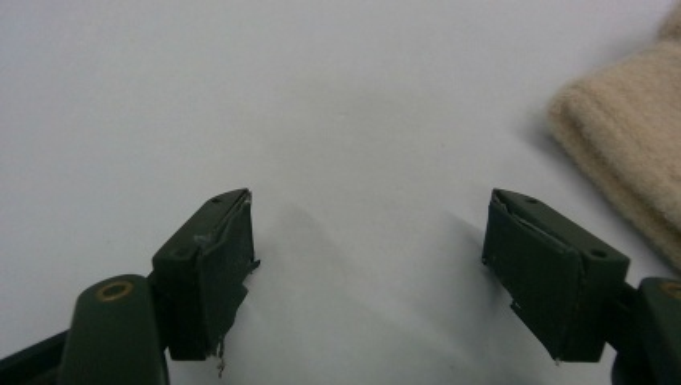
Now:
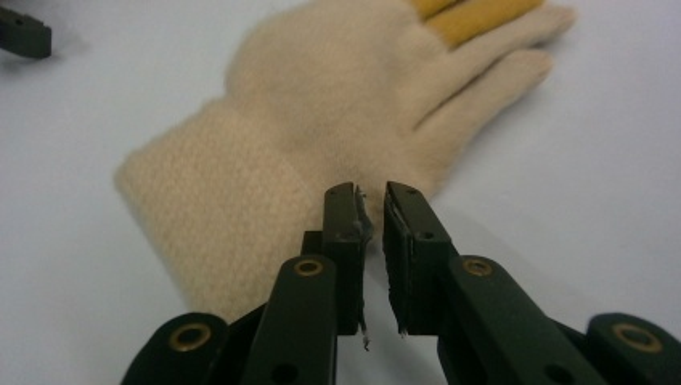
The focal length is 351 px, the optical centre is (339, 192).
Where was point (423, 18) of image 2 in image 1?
out of view
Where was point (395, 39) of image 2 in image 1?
out of view
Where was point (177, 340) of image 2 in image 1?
on the gripper
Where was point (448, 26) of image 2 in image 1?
out of view
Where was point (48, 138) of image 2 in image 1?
out of view
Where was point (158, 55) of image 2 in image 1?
out of view
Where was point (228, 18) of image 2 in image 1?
out of view
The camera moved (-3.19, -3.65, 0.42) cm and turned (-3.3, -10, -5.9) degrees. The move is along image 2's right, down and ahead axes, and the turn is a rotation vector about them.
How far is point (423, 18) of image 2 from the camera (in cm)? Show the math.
Same point in image 1: out of view, so can't triangulate
Depth by eye: about 16.0 cm
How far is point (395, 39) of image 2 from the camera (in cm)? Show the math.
Same point in image 1: out of view, so can't triangulate
Depth by eye: about 15.3 cm
